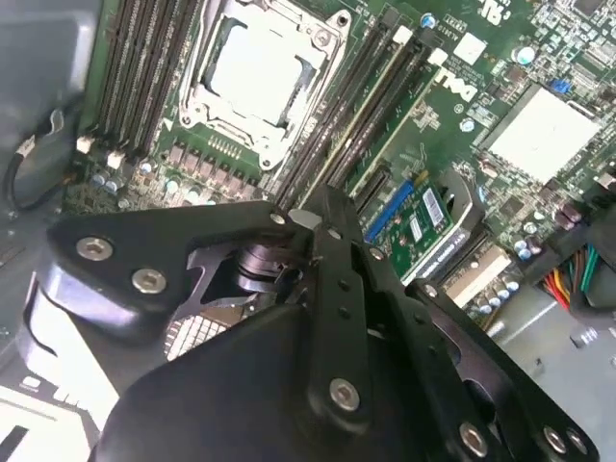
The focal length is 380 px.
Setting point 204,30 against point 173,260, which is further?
point 204,30

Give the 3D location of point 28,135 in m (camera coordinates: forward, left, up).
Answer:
(0.207, 0.153, 0.051)

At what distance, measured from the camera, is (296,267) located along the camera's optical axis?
0.120 m

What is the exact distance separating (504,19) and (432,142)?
72mm

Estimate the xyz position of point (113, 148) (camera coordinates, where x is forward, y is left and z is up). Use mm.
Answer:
(239, 122, 50)

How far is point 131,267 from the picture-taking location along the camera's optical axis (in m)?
0.075

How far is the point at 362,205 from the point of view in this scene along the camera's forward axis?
0.846 ft

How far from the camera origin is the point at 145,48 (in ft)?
0.709

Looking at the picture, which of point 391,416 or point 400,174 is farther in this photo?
point 400,174

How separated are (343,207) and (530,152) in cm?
13.4

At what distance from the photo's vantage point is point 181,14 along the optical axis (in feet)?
0.671

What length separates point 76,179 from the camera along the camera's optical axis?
0.881ft

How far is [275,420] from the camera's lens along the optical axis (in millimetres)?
63

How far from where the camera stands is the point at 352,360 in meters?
0.073

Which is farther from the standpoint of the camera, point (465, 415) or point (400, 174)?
point (400, 174)

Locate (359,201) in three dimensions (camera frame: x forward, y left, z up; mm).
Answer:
(257, -35, 18)

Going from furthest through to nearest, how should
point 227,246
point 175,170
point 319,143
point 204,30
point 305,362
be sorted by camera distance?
point 175,170 > point 319,143 > point 204,30 > point 227,246 > point 305,362

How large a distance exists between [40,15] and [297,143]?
5.56 inches

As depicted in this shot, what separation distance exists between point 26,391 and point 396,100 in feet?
0.787

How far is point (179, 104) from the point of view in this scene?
0.761 feet

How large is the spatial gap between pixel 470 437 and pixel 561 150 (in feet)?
0.673

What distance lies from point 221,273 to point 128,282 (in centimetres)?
4.0

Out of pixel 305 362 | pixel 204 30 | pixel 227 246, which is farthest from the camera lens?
pixel 204 30
